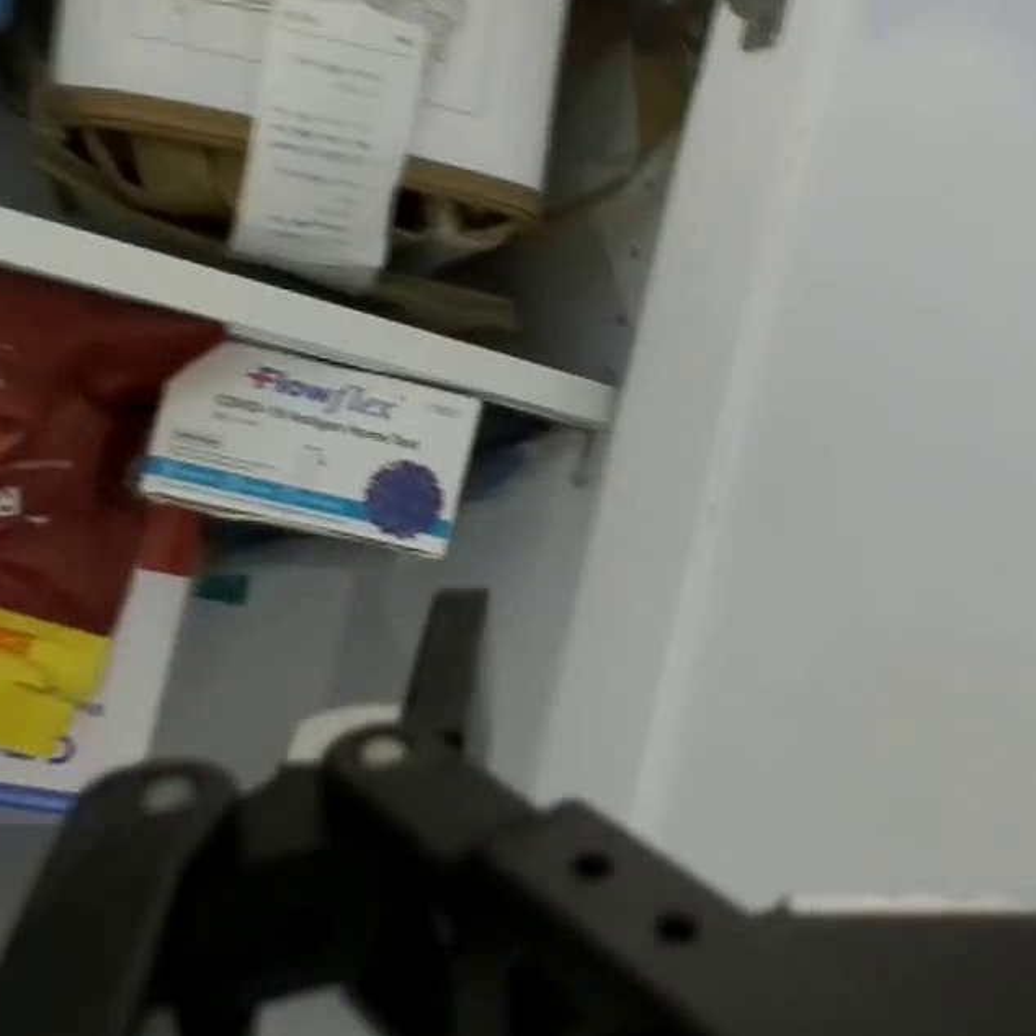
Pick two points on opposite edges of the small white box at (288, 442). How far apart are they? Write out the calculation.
True span ~ 11.4 cm
Endpoints: (157, 412), (462, 484)
Span in the image = sqrt((462 - 157)**2 + (484 - 412)**2) = 313 px
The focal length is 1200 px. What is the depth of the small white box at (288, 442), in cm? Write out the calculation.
Depth = focal length * true span / span in the image = 1200 * 11.4 / 313 = 43.7 cm
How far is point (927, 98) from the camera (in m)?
0.375
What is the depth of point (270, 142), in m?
0.407
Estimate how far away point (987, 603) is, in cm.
32.8
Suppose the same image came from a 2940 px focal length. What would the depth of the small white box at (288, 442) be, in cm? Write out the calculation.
Depth = focal length * true span / span in the image = 2940 * 11.4 / 313 = 107.1 cm
